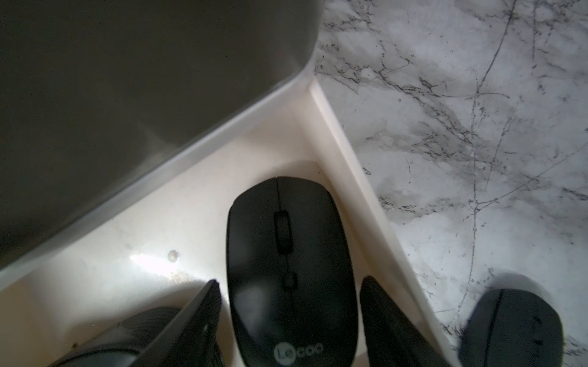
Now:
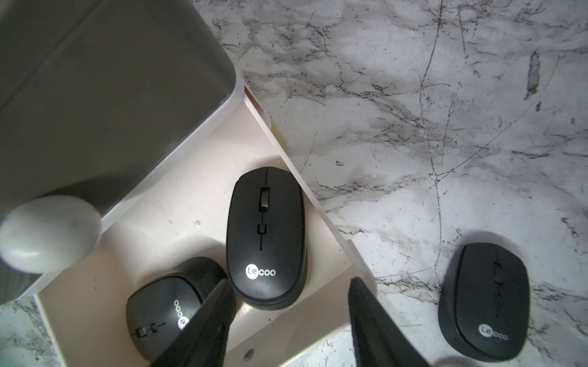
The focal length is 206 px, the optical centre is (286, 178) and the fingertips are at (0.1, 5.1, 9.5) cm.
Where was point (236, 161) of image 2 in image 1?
[246, 167]
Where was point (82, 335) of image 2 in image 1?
out of view
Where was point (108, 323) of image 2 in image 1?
out of view
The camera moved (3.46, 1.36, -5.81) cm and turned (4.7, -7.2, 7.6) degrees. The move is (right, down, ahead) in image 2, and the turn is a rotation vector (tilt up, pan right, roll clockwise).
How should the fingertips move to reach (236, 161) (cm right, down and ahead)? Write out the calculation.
Same point in image 1: (246, 167)
Lens distortion: small
Corrected for the turn = (246, 167) rotated by (-4.7, 7.2, -7.6) degrees = (272, 188)
Parallax in x = 272 - 236 = 36 px
Pixels from centre = 272 - 286 = -14 px
Depth = (focal length × move right - pixels from centre × move ahead) / parallax = (206 × 3.46 - (-14) × (-5.81)) / 36 = (712.76 - 81.34) / 36 = 631.42 / 36 = 17.5 cm
Right of the camera = (x - centre x) × depth / focal length = (236 - 286) × 17.5 / 206 = -4.2 cm
Down from the camera = (y - centre y) × depth / focal length = (161 - 178) × 17.5 / 206 = -1.4 cm
From the fingertips = (right, down, depth) - fingertips = (-4.2, -1.4, 17.5) - (0.1, 5.1, 9.5) = (-4.3, -6.5, 8.0) cm
If I closed now, would that point be between the fingertips? no
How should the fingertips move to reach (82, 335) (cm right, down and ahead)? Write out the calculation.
Same point in image 1: out of view, so can't triangulate
Depth ≈ 14.2 cm
Right of the camera ≈ -14.1 cm
Down from the camera ≈ 10.1 cm
From the fingertips = (right, down, depth) - fingertips = (-14.1, 10.1, 14.2) - (0.1, 5.1, 9.5) = (-14.2, 5.0, 4.7) cm
If I closed now, would that point be between the fingertips? no
